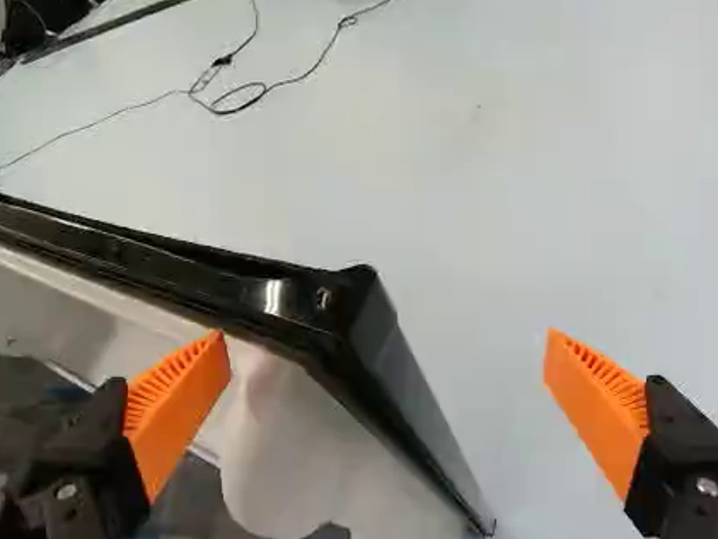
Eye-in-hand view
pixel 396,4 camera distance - 2.4 m.
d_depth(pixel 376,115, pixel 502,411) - 0.9 m.
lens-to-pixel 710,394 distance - 0.8 m.
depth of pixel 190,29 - 3.2 m.
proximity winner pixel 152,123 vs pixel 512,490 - Pixel 512,490.
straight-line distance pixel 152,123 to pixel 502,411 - 2.4 m.
